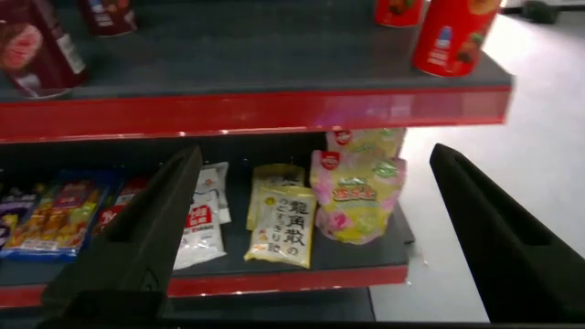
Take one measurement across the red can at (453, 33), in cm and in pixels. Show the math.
Actual size ~ 5.9 cm
Endpoints: (423, 23), (482, 43)
Size in pixels = sqrt((482 - 423)**2 + (43 - 23)**2) = 62 px
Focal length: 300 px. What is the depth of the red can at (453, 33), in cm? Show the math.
Depth = focal length * actual size / size in pixels = 300 * 5.9 / 62 = 28.5 cm
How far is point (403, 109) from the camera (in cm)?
31.2
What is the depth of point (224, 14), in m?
0.47
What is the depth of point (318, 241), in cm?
65.3
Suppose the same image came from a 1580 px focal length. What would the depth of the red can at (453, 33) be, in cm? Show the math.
Depth = focal length * actual size / size in pixels = 1580 * 5.9 / 62 = 150.4 cm
